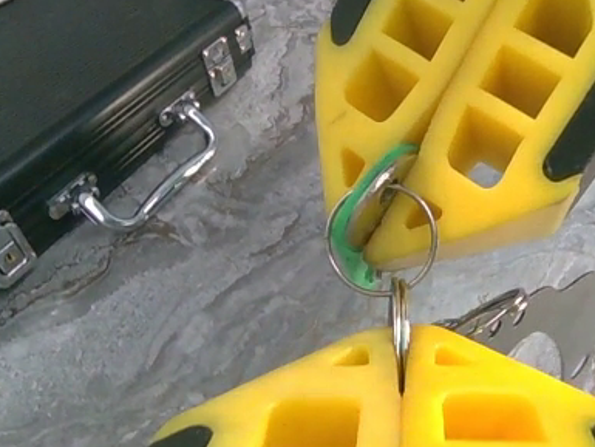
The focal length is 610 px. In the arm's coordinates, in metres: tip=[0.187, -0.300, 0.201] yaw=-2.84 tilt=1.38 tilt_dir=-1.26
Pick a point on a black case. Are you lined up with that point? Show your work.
Black case: pixel (44, 92)
Spot straight below the gripper: below the picture
Offset right in the picture ≈ -0.235 m
Offset up in the picture ≈ 0.272 m
Picture right, in the arm's axes = (cos(yaw), sin(yaw)) = (cos(-2.84), sin(-2.84)) = (-0.955, -0.297)
Picture up, in the arm's axes = (-sin(yaw), cos(yaw)) = (0.297, -0.955)
Move = offset right · picture right + offset up · picture up = -0.235 · (-0.955, -0.297) + 0.272 · (0.297, -0.955) = (0.305, -0.190) m
Target = tip + move = (0.187, -0.300) + (0.305, -0.190) = (0.492, -0.490) m
Distance to move = √(0.305² + (-0.190)²) = 0.359 m
Lined up (within 0.02 m)? 0.359 ≥ 0.02, so no
